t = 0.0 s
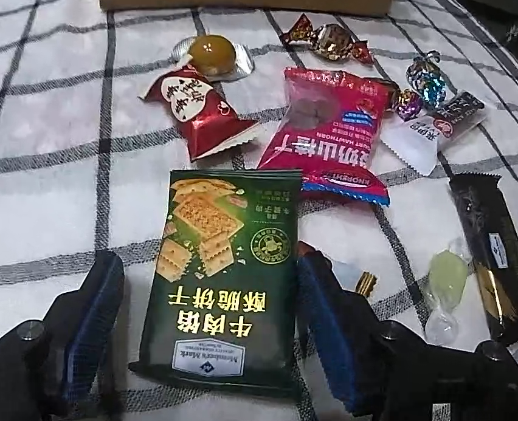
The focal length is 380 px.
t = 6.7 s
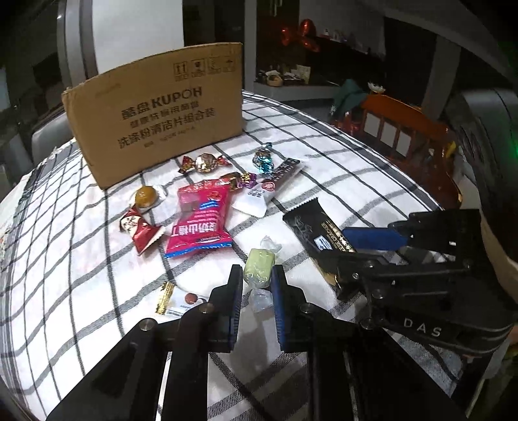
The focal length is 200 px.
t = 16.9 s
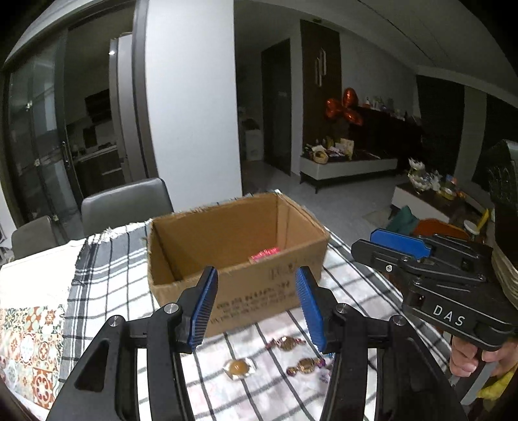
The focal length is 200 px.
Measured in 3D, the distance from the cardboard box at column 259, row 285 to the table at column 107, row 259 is 45.4 centimetres.
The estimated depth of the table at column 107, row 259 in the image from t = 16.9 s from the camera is 42.6 centimetres.
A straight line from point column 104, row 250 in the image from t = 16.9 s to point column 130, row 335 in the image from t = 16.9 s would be 55.6 centimetres long.
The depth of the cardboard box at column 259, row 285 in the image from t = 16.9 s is 24.0 centimetres.
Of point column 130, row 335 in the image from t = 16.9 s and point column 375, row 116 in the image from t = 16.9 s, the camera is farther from point column 375, row 116 in the image from t = 16.9 s.
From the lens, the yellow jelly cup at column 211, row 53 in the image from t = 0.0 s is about 18.6 centimetres away.
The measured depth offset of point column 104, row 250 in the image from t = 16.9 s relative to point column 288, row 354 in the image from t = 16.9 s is 20.6 centimetres.
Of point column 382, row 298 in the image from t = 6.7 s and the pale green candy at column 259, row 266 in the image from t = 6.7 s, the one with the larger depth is the pale green candy at column 259, row 266 in the image from t = 6.7 s.
